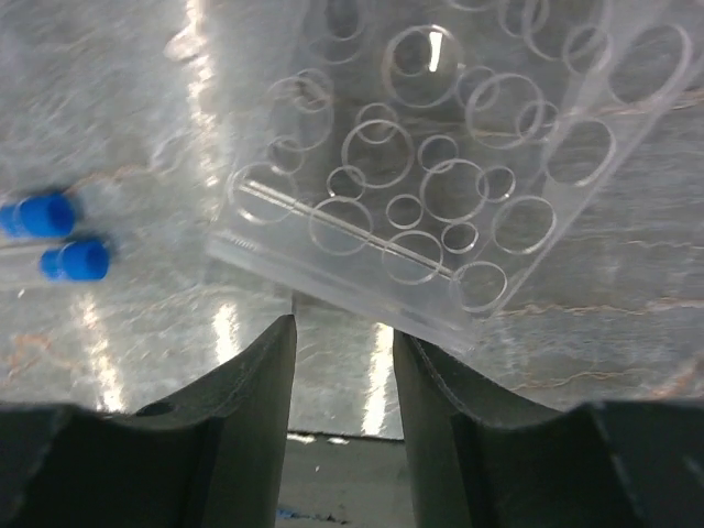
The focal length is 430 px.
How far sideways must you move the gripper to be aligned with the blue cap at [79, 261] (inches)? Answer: Left 3.3 in.
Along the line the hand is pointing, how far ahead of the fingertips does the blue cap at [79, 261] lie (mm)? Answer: ~8 mm.
